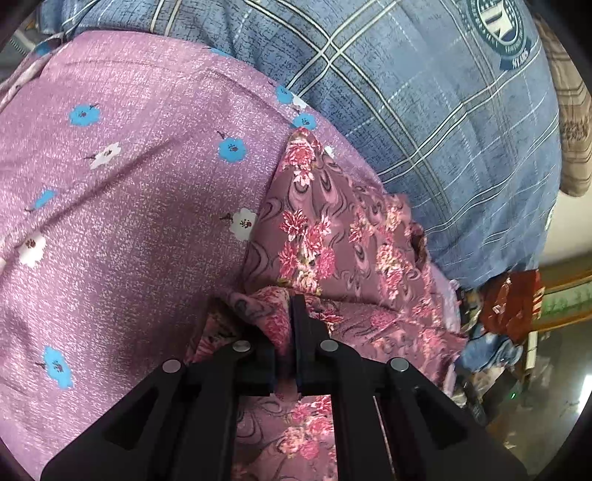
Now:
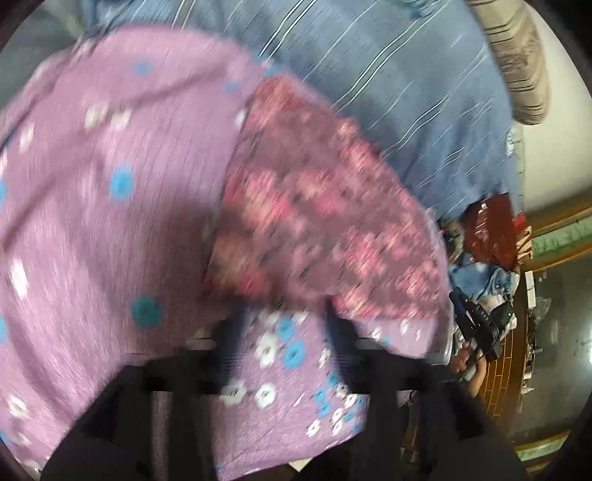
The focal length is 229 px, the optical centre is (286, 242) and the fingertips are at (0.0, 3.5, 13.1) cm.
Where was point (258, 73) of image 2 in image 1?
[284, 118]
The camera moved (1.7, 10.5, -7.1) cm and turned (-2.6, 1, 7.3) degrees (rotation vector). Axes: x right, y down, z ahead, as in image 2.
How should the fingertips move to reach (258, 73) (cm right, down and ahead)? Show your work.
Same point in image 1: (284, 118)
Lens distortion: too large to triangulate
Depth by eye ~ 22.5 cm
Right of the camera ~ -3.5 cm
Down from the camera ~ -20.9 cm
Offset = (right, down, depth) - fingertips = (-3.5, -20.9, 22.5) - (0.0, 3.5, 13.1) = (-3.5, -24.4, 9.4) cm
Would closing now pinch that exact spot? no
